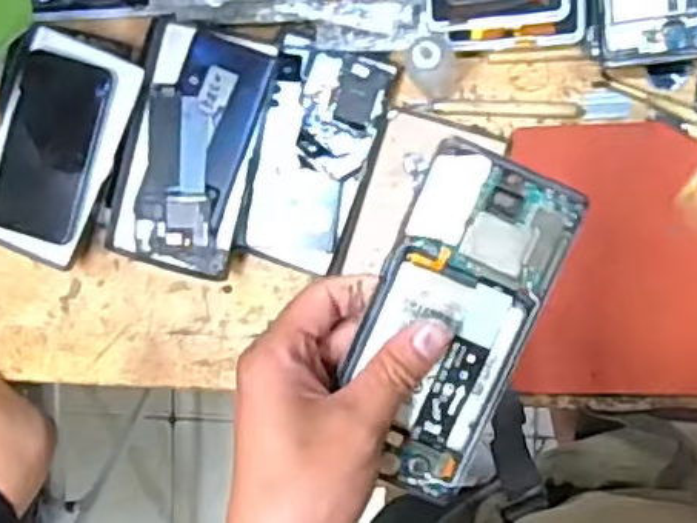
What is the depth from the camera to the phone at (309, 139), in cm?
69.0
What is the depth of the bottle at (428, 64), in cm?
63.8
